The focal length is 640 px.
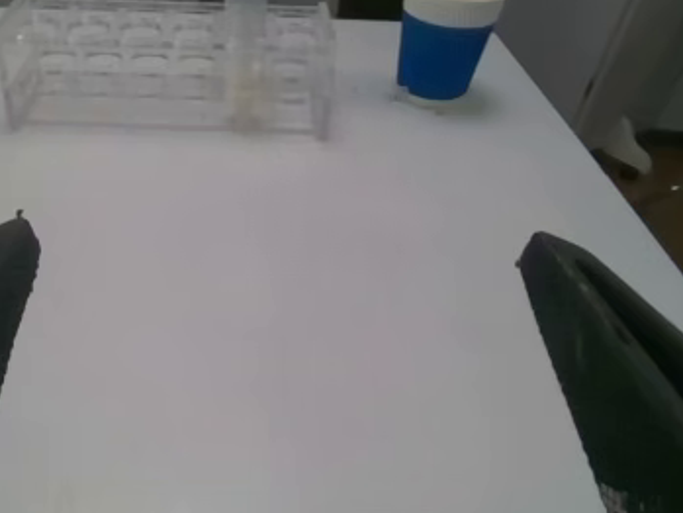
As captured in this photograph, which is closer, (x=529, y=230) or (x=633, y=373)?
(x=633, y=373)

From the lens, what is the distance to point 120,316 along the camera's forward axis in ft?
1.05

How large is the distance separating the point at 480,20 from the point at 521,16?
1.22m

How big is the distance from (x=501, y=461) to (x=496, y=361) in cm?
5.8

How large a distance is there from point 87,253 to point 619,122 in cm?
180.9

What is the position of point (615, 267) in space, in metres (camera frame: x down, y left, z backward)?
(0.007, -0.158, -0.408)

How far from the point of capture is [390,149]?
48.4cm

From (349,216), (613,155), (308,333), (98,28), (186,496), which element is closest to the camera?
(186,496)

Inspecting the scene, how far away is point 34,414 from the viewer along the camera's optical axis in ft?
0.88

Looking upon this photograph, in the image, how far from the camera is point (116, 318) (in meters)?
0.32

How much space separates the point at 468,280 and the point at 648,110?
1.83m

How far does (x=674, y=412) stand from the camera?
0.280 feet

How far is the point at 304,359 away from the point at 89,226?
16.1cm

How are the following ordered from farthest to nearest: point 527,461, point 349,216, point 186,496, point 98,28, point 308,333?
point 98,28, point 349,216, point 308,333, point 527,461, point 186,496

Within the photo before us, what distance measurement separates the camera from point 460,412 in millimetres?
311

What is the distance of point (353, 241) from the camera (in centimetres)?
39.5

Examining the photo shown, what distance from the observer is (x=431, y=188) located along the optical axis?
1.476ft

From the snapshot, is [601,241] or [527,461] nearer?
[527,461]

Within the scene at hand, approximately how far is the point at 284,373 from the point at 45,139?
0.27 m

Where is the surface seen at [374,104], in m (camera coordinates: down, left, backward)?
(-0.123, -0.024, -0.534)

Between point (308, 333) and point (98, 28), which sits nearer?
point (308, 333)

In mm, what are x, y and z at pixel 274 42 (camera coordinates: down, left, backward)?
(-160, 51, -476)

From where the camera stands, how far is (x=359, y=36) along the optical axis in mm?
647
